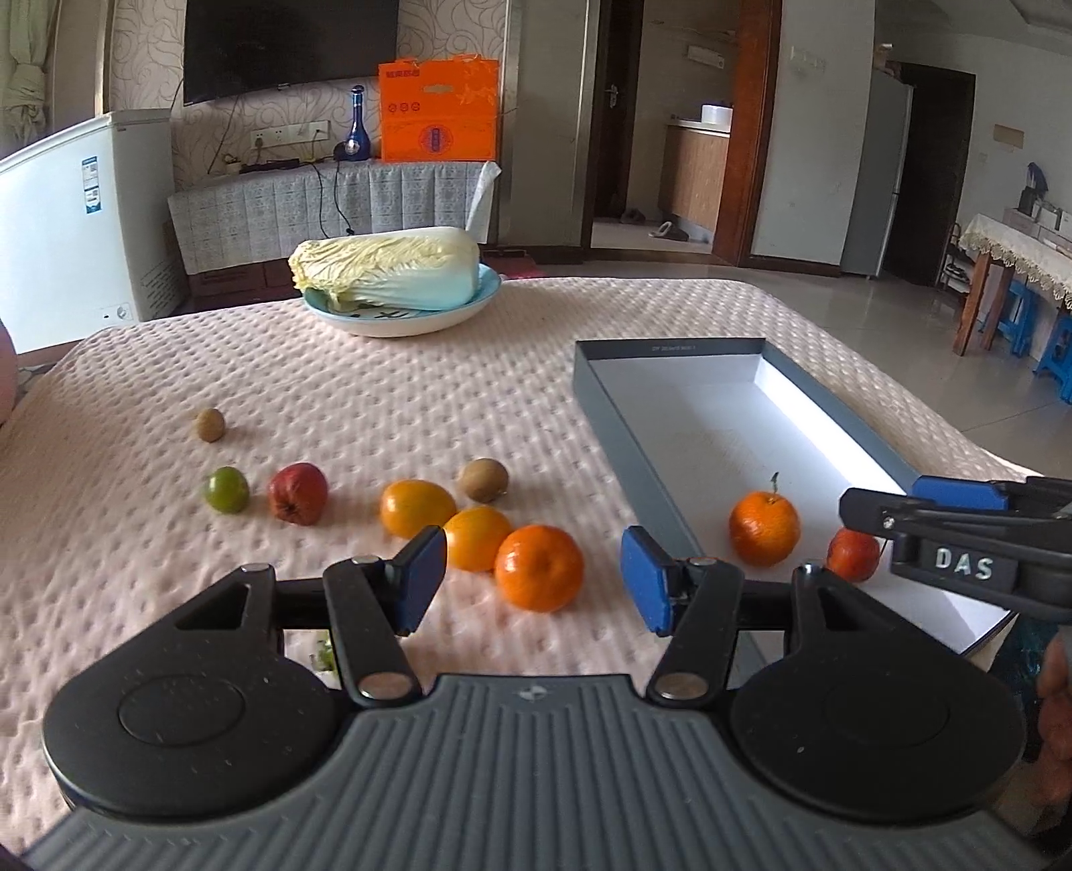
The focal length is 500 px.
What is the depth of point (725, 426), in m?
0.345
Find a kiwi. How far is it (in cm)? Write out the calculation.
Position in the image: (483, 480)
Opposite edges: (463, 468), (506, 492)
Size in the image = √((506 - 463)² + (492 - 468)²) = 49 px
Real size ≈ 2.7 cm
Depth = focal length · real size / size in the image = 500 · 2.7 / 49 = 27.6 cm
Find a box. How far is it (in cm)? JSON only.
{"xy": [607, 416], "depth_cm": 29.7}
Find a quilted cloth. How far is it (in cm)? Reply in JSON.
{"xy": [376, 403], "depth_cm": 35.6}
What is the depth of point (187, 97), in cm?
132.7
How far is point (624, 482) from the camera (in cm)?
28.0
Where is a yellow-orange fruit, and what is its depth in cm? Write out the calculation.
Position in the image: (478, 538)
Opposite edges: (457, 569), (490, 506)
Size in the image = √((490 - 457)² + (569 - 506)²) = 71 px
Real size ≈ 3.3 cm
Depth = focal length · real size / size in the image = 500 · 3.3 / 71 = 23.2 cm
